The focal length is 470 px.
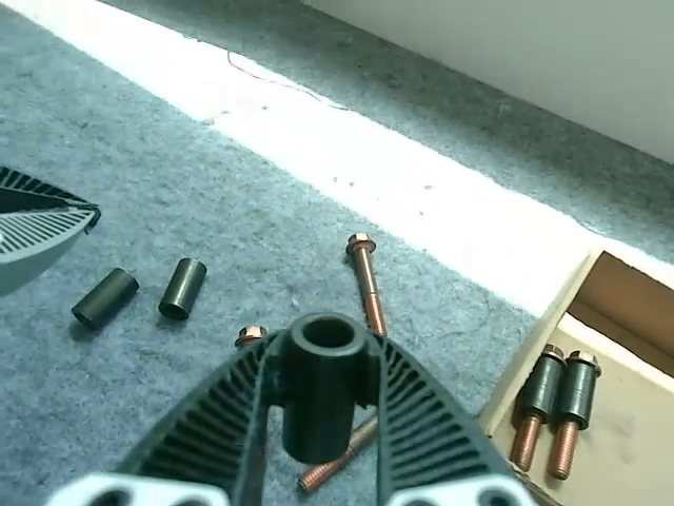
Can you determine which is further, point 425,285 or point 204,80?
point 204,80

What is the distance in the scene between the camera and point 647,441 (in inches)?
10.54

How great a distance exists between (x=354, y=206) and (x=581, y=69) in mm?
254

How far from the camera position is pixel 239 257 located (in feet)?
1.03

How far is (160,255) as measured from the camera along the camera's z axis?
307 millimetres

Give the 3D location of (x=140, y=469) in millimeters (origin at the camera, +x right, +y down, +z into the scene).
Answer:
(-33, 34, 75)

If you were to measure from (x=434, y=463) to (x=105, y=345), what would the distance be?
24.0 cm

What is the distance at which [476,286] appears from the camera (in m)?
0.32

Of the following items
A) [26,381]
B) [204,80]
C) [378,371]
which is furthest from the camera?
[204,80]

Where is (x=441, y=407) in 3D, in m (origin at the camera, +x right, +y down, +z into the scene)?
(0.018, 0.030, 0.093)

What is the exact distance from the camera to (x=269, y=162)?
371 millimetres

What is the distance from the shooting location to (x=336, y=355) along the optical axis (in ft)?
0.34

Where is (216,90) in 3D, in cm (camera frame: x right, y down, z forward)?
(-11.7, -14.4, 42.0)

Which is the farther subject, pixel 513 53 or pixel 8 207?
pixel 513 53

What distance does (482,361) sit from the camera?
0.29 m

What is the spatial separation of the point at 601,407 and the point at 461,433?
0.24 metres

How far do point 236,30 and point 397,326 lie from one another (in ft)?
1.19

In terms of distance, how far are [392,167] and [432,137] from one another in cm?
5.8

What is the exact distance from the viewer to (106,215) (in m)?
0.32

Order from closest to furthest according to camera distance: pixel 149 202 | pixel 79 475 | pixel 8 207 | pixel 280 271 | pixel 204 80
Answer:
pixel 8 207 < pixel 79 475 < pixel 280 271 < pixel 149 202 < pixel 204 80

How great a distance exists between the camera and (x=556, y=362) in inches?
10.76

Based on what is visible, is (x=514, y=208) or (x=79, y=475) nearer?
(x=79, y=475)

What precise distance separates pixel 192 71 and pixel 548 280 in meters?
0.35
